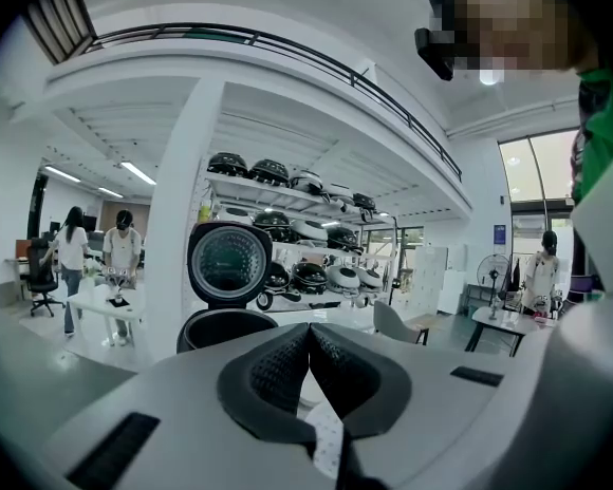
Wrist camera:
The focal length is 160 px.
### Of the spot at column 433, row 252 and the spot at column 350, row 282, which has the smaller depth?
spot at column 350, row 282

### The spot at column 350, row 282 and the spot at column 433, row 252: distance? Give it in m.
3.75

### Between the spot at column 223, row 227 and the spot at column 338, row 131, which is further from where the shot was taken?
spot at column 338, row 131

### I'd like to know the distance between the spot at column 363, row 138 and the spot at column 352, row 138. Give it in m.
0.12

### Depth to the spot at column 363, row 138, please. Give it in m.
1.50

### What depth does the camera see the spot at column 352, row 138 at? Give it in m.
1.54

